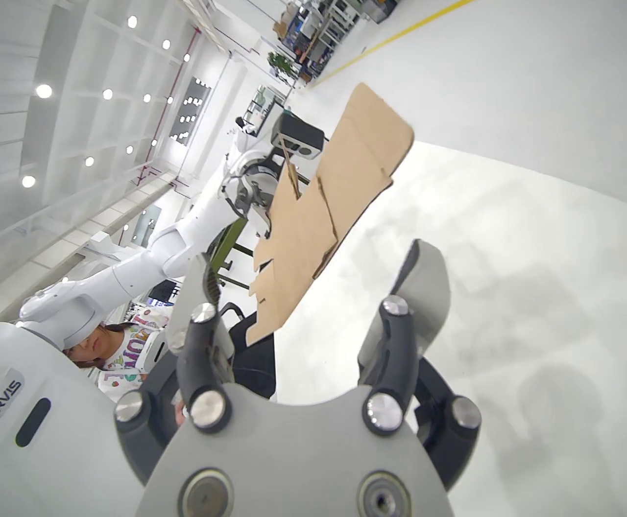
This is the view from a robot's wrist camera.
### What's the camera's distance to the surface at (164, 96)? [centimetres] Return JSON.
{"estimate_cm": 582.2}

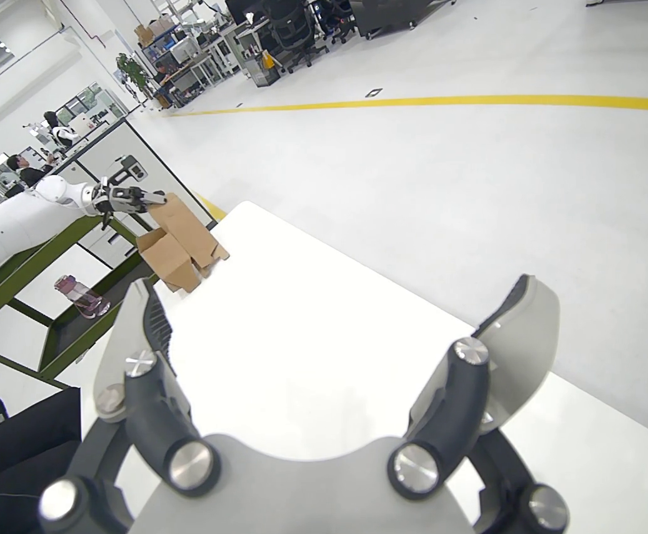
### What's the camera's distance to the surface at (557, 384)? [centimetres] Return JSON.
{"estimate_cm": 28.1}

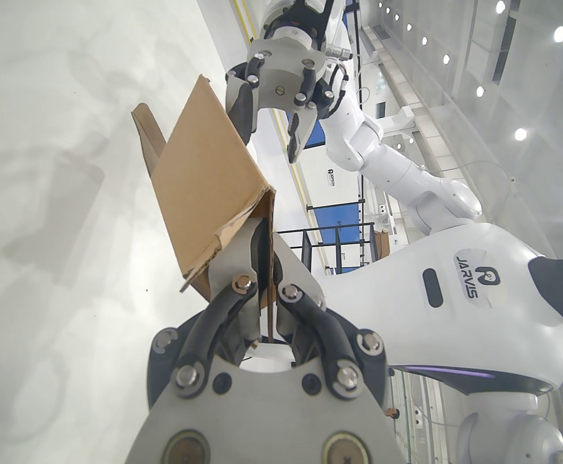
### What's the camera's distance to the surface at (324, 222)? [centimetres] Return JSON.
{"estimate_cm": 403.0}

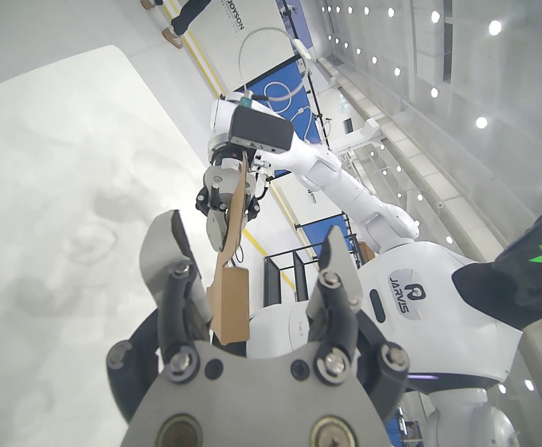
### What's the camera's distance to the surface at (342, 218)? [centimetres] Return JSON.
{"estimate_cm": 381.1}

